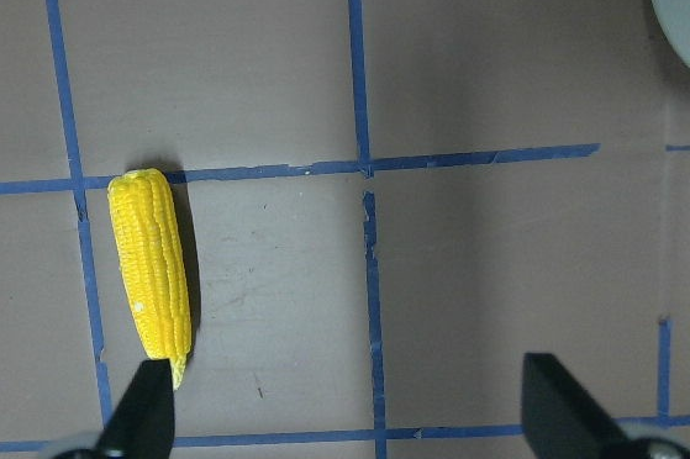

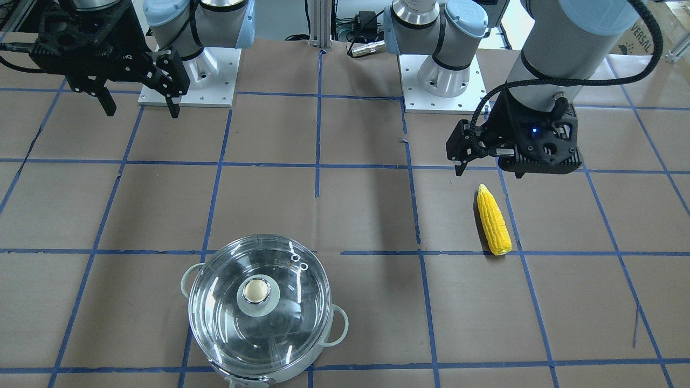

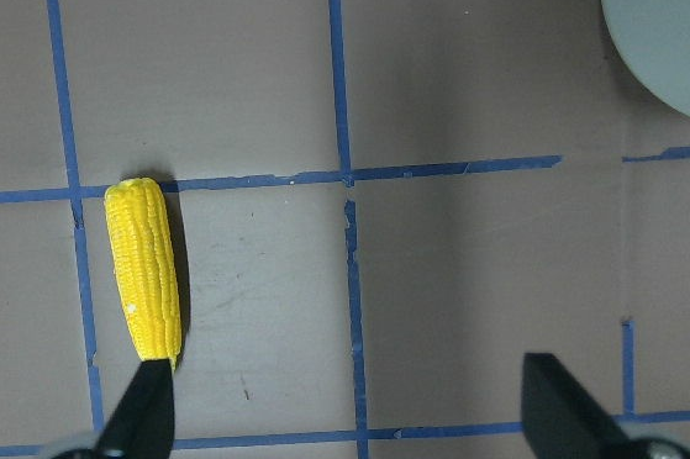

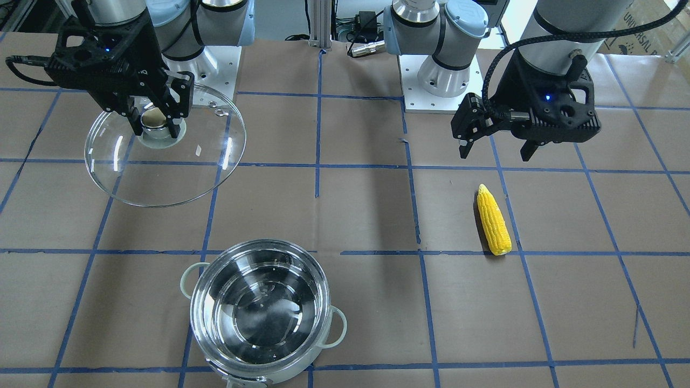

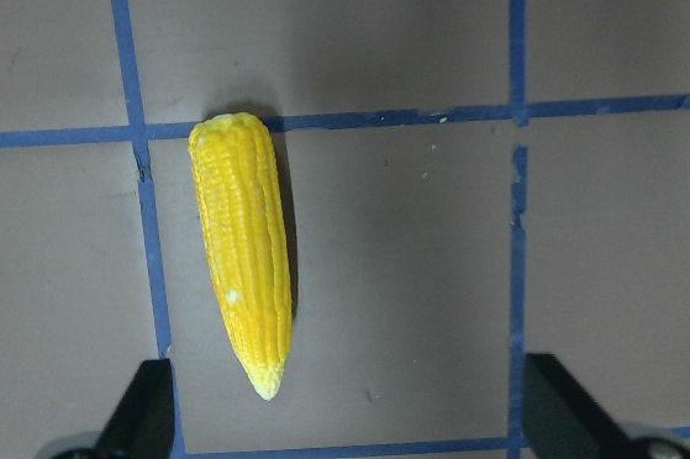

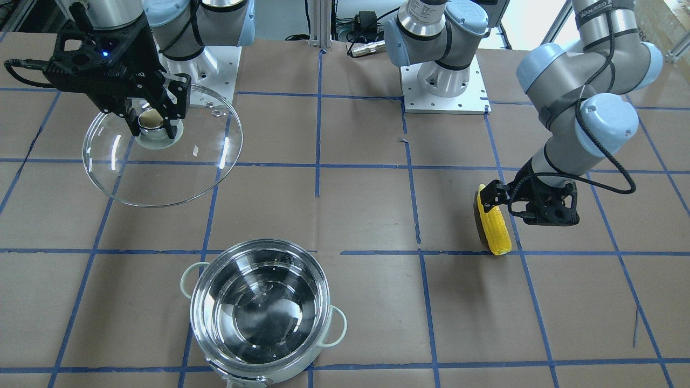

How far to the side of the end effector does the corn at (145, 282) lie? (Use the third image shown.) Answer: 14.2 centimetres left.
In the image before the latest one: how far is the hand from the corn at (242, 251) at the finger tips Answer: 18.1 centimetres.
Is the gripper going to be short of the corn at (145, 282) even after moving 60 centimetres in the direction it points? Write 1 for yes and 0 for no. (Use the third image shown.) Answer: 0
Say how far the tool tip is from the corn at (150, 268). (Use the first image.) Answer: 31.8 centimetres.
